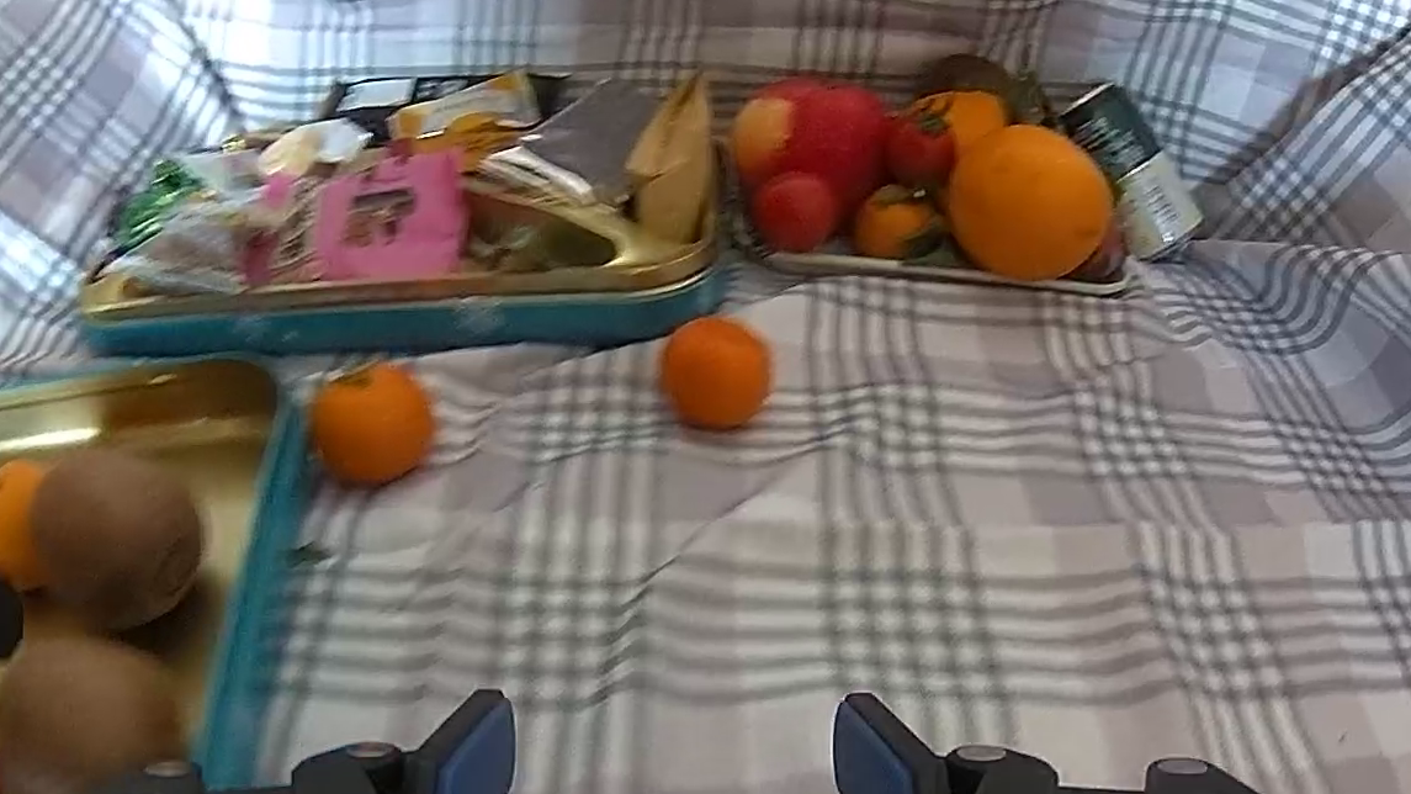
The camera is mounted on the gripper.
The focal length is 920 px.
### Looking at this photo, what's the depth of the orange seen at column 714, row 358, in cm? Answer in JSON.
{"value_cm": 30.4}

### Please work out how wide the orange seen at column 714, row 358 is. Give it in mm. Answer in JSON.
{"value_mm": 37}

